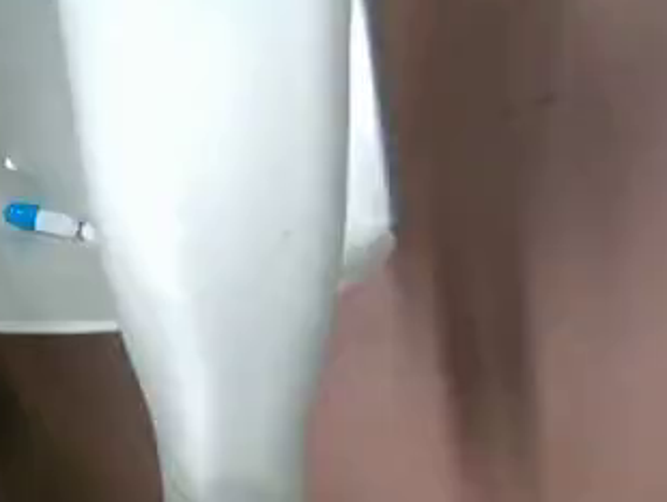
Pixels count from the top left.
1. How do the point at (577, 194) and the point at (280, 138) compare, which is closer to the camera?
The point at (280, 138)
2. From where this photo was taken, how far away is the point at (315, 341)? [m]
0.121 metres
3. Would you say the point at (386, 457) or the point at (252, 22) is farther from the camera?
The point at (386, 457)
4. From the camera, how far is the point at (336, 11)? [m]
0.112 metres
